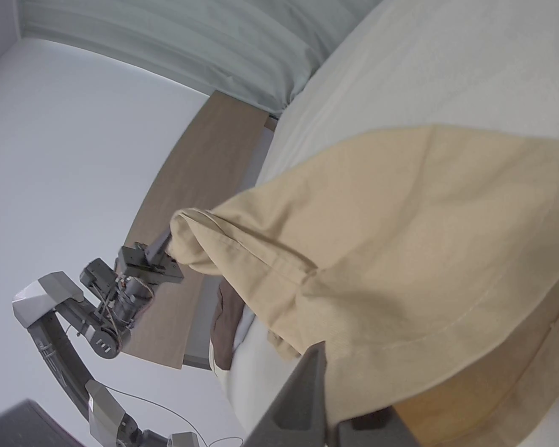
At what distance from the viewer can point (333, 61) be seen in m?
0.798

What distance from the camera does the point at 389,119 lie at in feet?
0.875

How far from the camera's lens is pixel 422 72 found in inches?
8.95

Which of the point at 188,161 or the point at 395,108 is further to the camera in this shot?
the point at 188,161

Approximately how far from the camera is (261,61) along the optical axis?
109.3 centimetres

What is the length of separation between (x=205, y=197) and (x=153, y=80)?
0.963 m

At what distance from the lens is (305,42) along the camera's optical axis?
0.922 metres

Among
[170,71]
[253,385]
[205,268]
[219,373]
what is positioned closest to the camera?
[205,268]

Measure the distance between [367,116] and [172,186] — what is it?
3.250 ft

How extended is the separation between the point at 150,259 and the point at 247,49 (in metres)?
1.233

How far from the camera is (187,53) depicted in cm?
110.4

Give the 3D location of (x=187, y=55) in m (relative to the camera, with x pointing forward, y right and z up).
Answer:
(1.121, -0.602, 0.993)

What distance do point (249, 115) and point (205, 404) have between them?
1578mm

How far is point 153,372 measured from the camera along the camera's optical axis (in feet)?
2.615

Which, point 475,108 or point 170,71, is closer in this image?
point 475,108

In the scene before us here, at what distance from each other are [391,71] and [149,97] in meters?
1.465

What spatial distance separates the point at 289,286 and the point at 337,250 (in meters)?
0.056

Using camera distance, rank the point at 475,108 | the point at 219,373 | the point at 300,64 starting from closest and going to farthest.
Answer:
the point at 475,108 → the point at 219,373 → the point at 300,64

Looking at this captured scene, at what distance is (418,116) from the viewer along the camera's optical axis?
211 millimetres

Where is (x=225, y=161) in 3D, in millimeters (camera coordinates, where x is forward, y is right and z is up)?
(1196, -303, 337)

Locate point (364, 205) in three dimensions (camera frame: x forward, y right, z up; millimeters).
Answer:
(174, 71, 15)

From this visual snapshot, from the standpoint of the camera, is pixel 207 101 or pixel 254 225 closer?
pixel 254 225

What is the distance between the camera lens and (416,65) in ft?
0.805
